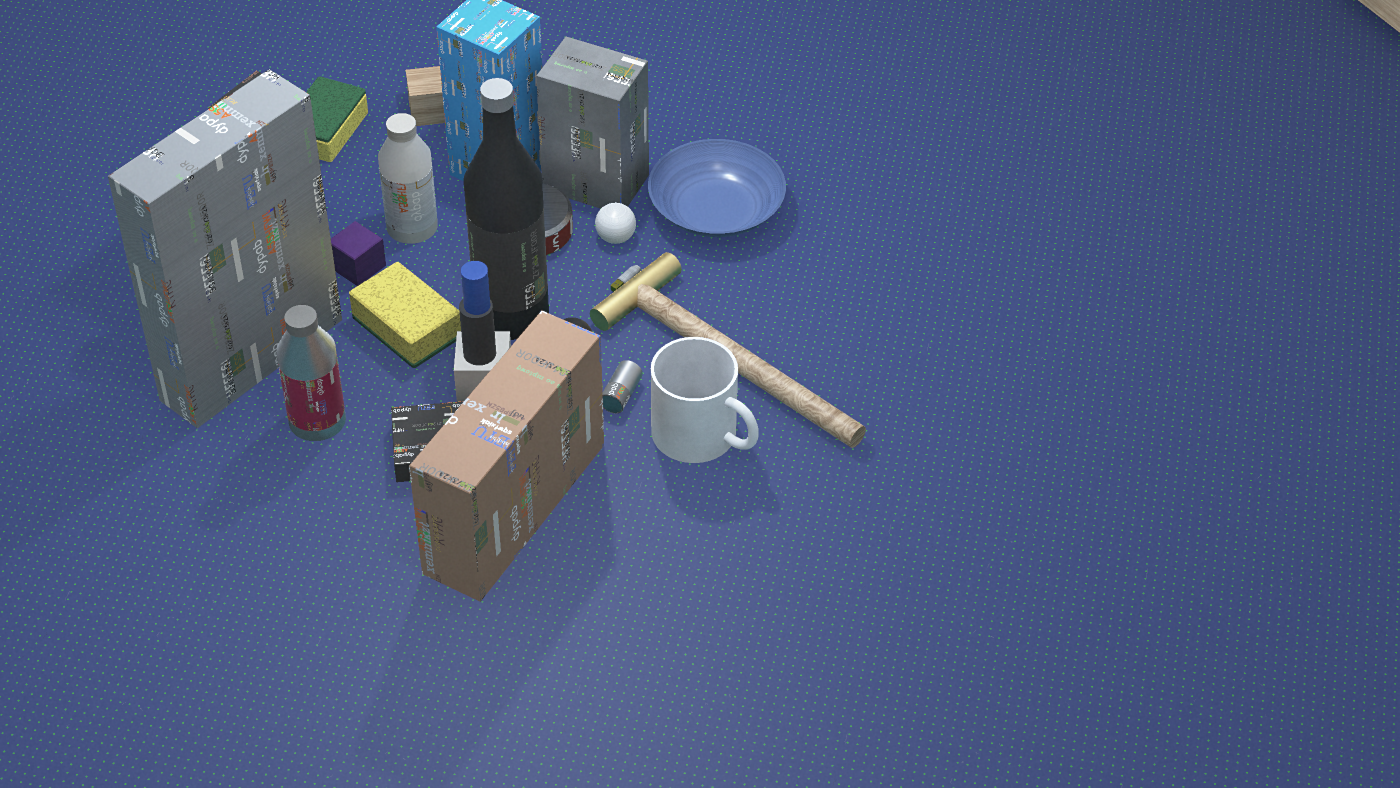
How far off is the surface at x=882, y=159 from whoever took this picture?
2.67 meters
What's the depth of the box near x=593, y=123 in this frame?
2.53 meters
I'd like the distance from the camera to the cylinder near x=475, y=287.
2.32 meters
is the surface at x=1264, y=778 nearer to camera compared to the surface at x=528, y=115
Yes
What depth would a depth sensor at the camera report for the bottle near x=507, y=215?
2.36 meters
depth of the surface at x=728, y=145 relative to the surface at x=1150, y=740, how much more
0.47 meters
Estimate the distance between the camera and the surface at x=17, y=89.
2.74 meters
